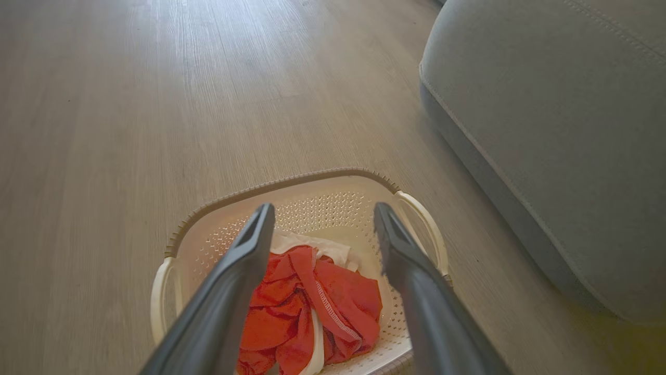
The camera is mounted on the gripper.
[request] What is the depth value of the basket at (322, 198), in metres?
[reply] 0.384 m
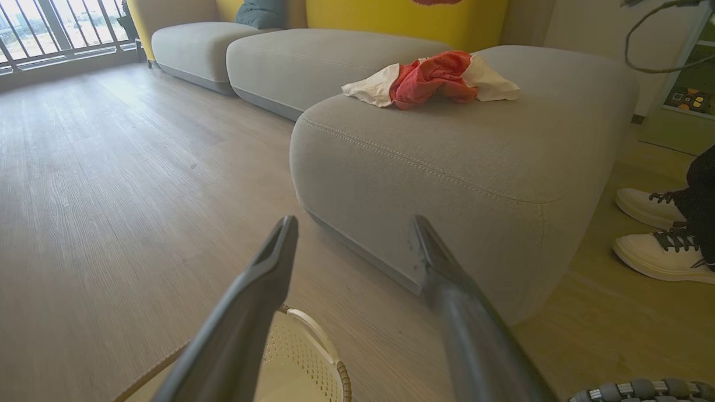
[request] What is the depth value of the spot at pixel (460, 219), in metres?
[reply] 0.401 m
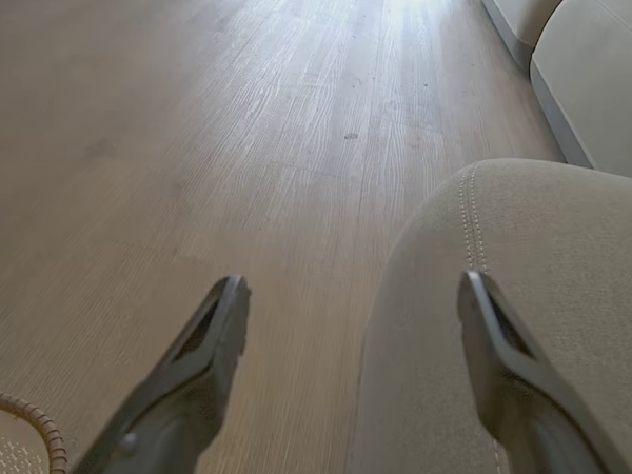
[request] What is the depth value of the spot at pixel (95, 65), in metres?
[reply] 1.136 m
